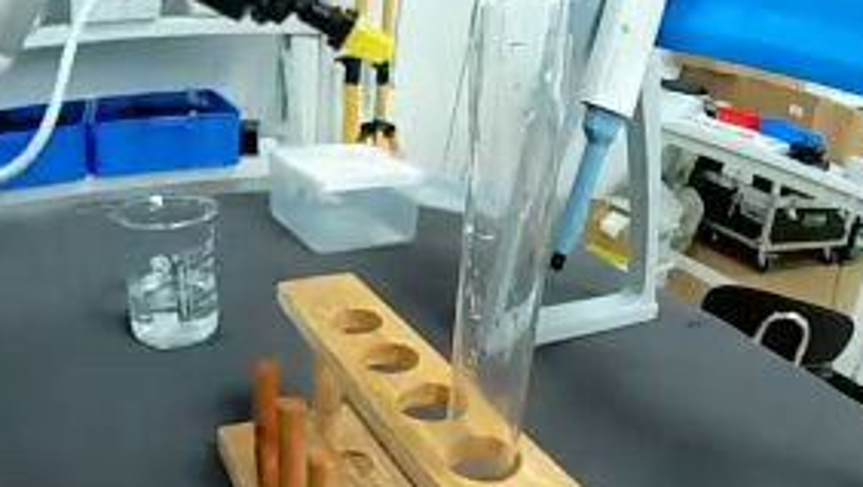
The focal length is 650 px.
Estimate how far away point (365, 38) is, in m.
0.469
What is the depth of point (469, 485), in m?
0.168
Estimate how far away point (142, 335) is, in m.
0.379
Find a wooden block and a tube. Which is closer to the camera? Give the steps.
Wooden block: pixel (335, 335), depth ~ 23.5 cm
Tube: pixel (524, 108), depth ~ 13.4 cm
Comparison: 13.4 < 23.5
Closer: tube
